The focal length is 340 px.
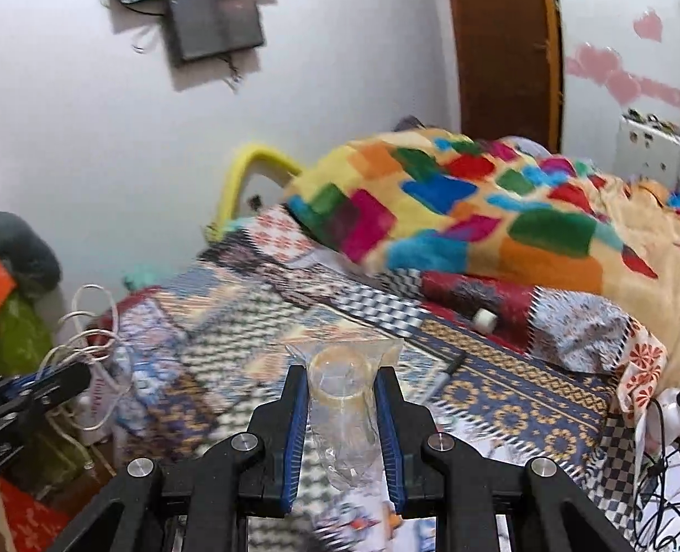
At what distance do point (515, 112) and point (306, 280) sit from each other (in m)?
2.479

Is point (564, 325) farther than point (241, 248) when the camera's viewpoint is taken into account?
No

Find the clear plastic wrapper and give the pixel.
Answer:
(344, 398)

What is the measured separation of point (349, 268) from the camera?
28.88 inches

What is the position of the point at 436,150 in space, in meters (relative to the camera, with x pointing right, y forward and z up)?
(0.289, 0.948, 0.377)

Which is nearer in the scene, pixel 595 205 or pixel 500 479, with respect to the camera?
pixel 500 479

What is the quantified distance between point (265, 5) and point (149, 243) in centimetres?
115.6

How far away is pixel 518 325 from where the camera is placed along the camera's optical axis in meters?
0.457

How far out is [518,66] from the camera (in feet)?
6.359

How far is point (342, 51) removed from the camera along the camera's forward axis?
1557mm

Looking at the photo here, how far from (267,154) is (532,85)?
2041mm

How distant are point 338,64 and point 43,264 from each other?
1633 millimetres

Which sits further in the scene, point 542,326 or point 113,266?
point 113,266

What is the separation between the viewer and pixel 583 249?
45.5 cm

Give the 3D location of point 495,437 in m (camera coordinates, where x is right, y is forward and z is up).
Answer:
(0.175, 0.322, -0.178)

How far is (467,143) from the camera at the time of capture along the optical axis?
0.971 metres

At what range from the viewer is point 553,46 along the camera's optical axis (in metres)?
1.278

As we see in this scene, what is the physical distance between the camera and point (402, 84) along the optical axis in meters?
2.011
